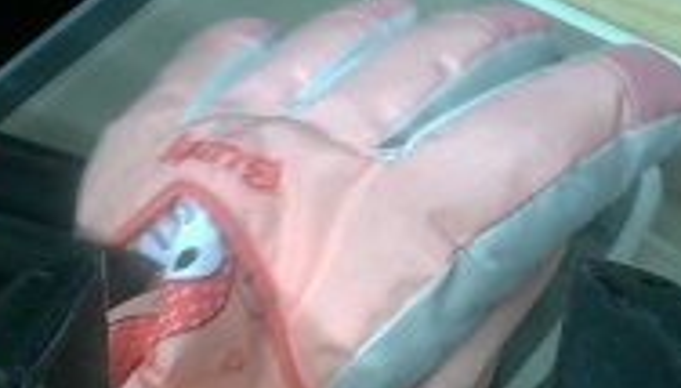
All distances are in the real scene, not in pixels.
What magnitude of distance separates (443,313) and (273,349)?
3.0 cm

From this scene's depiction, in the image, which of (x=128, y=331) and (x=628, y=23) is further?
(x=628, y=23)

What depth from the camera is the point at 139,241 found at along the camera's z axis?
0.158 m

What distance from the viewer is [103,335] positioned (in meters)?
0.093

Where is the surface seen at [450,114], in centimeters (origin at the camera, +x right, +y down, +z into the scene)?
(2.0, -1.5, 15.3)

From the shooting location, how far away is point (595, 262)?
0.319ft

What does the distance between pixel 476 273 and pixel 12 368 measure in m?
0.088

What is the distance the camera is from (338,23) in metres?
0.181

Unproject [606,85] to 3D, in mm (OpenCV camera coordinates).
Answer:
(46, -19, 147)

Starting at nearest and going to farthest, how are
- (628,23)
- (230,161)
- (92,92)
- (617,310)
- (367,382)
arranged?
(617,310) < (367,382) < (230,161) < (628,23) < (92,92)

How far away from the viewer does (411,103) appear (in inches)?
6.16

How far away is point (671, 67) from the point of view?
0.163 m

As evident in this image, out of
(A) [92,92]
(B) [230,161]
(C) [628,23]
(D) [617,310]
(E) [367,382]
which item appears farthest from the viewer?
(A) [92,92]

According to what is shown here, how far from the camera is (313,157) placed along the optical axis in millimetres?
149

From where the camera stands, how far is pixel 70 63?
0.768 ft

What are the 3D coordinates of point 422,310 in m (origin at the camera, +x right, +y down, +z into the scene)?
(0.014, 0.020, 0.135)

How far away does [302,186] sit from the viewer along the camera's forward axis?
0.146 metres

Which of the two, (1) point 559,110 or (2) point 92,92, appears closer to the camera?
(1) point 559,110

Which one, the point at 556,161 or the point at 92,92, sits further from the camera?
the point at 92,92

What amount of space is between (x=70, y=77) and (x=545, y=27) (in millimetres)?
137

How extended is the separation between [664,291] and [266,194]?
7.6 cm

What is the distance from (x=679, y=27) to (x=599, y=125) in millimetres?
86
